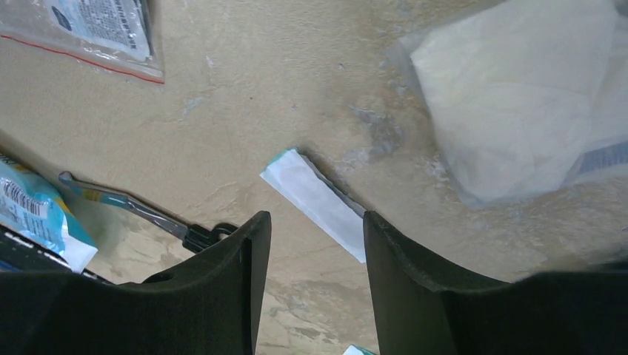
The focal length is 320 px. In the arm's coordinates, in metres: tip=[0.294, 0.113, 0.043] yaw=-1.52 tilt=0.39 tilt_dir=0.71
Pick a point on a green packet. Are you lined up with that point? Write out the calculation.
Green packet: at (35, 214)
Going straight down, the gripper lands at: (331, 179)
Error right in the picture ≈ -0.207 m
Error up in the picture ≈ -0.047 m
Picture right, in the arm's axes = (cos(yaw), sin(yaw)) = (cos(-1.52), sin(-1.52)) = (0.051, -0.999)
Picture up, in the arm's axes = (-sin(yaw), cos(yaw)) = (0.999, 0.051)
Move = error right × picture right + error up × picture up = -0.207 × (0.051, -0.999) + (-0.047) × (0.999, 0.051) = (-0.058, 0.204) m
New position = tip + move = (0.294, 0.113) + (-0.058, 0.204) = (0.236, 0.317) m
Length of the move = √((-0.058)² + 0.204²) = 0.212 m
Lined up (within 0.02 m)? 0.212 ≥ 0.02, so no
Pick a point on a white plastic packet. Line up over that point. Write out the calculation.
White plastic packet: at (513, 88)
Going straight down, the gripper lands at: (331, 179)
Error right in the picture ≈ 0.071 m
Error up in the picture ≈ 0.058 m
Picture right, in the arm's axes = (cos(yaw), sin(yaw)) = (cos(-1.52), sin(-1.52)) = (0.051, -0.999)
Picture up, in the arm's axes = (-sin(yaw), cos(yaw)) = (0.999, 0.051)
Move = error right × picture right + error up × picture up = 0.071 × (0.051, -0.999) + 0.058 × (0.999, 0.051) = (0.062, -0.068) m
New position = tip + move = (0.294, 0.113) + (0.062, -0.068) = (0.356, 0.045) m
Length of the move = √(0.062² + (-0.068)²) = 0.092 m
Lined up to begin with (within 0.02 m)? 0.092 ≥ 0.02, so no
